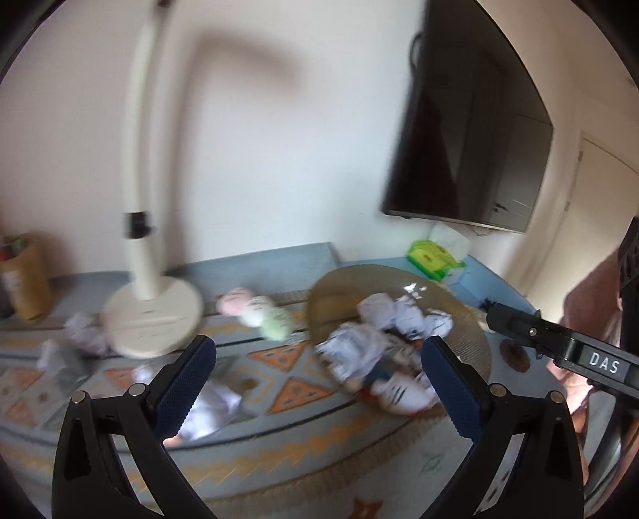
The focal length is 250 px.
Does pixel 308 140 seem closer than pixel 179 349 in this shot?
No

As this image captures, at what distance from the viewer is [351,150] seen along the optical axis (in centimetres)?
40.0

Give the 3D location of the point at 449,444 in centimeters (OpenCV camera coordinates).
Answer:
(16.2, 21.7, 20.9)

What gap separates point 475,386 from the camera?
0.208 ft

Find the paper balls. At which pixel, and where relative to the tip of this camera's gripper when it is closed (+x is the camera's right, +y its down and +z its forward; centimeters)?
(403, 315), offset (12.5, 3.6, 20.2)

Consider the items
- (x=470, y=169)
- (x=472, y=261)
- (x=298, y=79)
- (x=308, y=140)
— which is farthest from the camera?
(x=472, y=261)

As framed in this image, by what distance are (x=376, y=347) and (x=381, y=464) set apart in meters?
0.134

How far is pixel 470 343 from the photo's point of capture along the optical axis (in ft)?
0.946

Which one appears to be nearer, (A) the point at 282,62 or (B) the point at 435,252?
(A) the point at 282,62

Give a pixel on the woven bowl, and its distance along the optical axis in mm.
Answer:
(332, 296), 354 mm

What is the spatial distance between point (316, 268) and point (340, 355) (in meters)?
0.256

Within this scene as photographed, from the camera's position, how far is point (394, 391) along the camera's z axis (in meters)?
0.202

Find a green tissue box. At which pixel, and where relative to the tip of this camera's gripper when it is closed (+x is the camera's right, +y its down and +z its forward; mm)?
[435, 256], offset (291, -60, 419)

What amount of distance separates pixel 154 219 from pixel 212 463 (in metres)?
0.337

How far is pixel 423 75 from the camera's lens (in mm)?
266

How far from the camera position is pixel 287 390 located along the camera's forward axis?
0.256 meters

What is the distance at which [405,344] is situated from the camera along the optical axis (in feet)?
0.976

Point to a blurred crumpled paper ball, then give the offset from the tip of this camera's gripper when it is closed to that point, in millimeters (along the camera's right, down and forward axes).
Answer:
(352, 351), offset (33, 44, 85)

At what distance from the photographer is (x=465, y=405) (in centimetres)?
6.2

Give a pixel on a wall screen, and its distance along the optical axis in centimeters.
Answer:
[467, 140], 37.0 centimeters

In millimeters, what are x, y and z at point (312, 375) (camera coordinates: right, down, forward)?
(-6, 133, 281)

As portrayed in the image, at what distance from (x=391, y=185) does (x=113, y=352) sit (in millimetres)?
469
